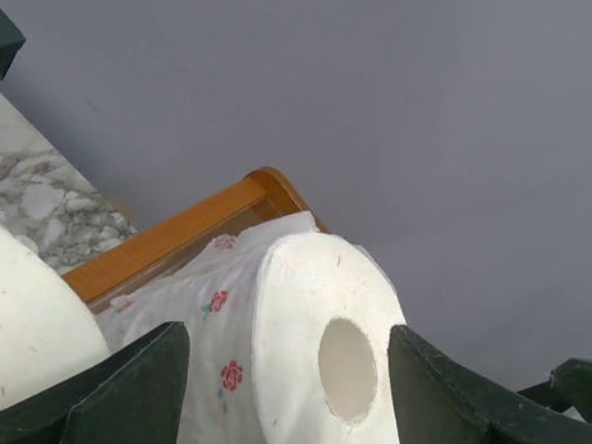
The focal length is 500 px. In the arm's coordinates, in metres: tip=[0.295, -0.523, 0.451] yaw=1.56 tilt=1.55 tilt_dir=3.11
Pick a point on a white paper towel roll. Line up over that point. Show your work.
White paper towel roll: pixel (289, 439)
Spot straight below the gripper: (263, 348)
Offset right in the image ~ 0.017 m
Offset up in the image ~ -0.023 m
Image right, in the arm's axes = (cos(yaw), sin(yaw)) = (cos(1.56), sin(1.56)) = (0.011, 1.000)
Image up, in the arm's axes = (-sin(yaw), cos(yaw)) = (-1.000, 0.011)
Move = offset right * image right + offset up * image up = 0.017 * (0.011, 1.000) + (-0.023) * (-1.000, 0.011) = (0.023, 0.017) m
Goal = tip + move = (0.295, -0.523) + (0.023, 0.017) = (0.318, -0.506) m
Distance to move = sqrt(0.023**2 + 0.017**2) = 0.029 m
Lined up before moving (within 0.02 m)? 0.029 >= 0.02, so no
